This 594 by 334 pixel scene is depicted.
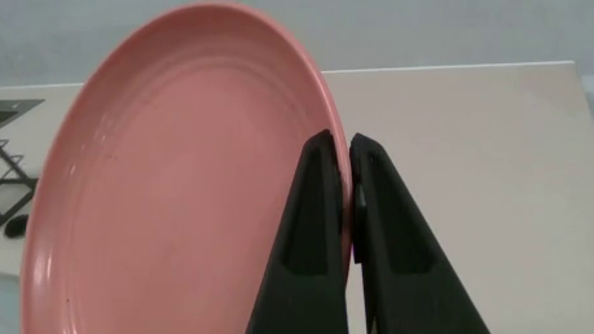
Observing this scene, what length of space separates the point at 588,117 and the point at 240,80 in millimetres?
605

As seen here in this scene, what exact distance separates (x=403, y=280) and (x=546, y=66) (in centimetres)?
77.1

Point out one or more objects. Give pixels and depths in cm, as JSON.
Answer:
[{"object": "plate", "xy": [172, 196], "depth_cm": 17.0}]

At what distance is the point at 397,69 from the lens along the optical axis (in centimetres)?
81.9

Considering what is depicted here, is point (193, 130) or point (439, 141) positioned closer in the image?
point (193, 130)

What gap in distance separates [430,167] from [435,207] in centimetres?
7.9

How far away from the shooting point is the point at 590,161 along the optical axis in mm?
509

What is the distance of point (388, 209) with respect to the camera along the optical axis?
9.5 cm

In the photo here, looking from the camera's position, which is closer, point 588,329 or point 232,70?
point 232,70

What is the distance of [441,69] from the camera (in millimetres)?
778

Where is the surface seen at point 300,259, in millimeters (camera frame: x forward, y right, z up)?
(83, 1, -18)

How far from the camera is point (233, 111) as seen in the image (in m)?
0.16

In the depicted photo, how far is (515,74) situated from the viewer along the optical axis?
70.7cm

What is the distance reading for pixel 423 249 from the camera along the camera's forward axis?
0.09 metres

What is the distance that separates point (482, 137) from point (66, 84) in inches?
43.33

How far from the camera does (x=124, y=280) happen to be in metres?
0.17

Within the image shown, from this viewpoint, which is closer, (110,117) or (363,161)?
(363,161)

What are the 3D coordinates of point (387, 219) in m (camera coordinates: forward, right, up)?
(0.092, 0.020, -0.011)
